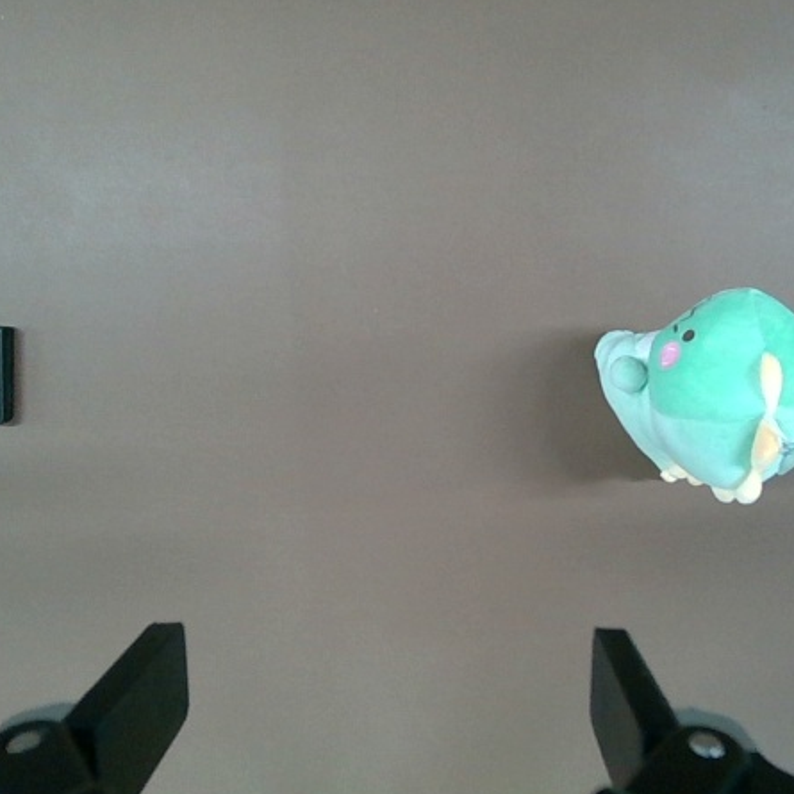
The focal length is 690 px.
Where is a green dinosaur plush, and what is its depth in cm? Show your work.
Location: (719, 391)
Opposite edges: (689, 310), (756, 497)
Size in the image = sqrt((756 - 689)**2 + (497 - 310)**2) = 199 px
Actual size ~ 12.1 cm
Depth = focal length * actual size / size in the image = 690 * 12.1 / 199 = 42.0 cm
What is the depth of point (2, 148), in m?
0.555
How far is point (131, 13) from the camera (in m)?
0.538
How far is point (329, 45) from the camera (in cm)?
54.1
